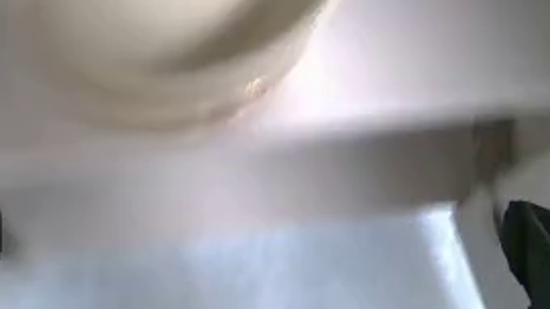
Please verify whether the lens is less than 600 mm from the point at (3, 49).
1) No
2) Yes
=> 2
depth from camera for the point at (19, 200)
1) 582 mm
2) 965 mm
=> 1
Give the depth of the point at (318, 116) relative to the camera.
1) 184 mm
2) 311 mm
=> 2
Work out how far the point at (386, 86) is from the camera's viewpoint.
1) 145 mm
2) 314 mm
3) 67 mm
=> 2
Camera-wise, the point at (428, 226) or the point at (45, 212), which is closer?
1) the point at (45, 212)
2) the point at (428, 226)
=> 1
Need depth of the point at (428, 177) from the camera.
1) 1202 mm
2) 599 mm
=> 2
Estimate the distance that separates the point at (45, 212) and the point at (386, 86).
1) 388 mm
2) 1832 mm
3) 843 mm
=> 1
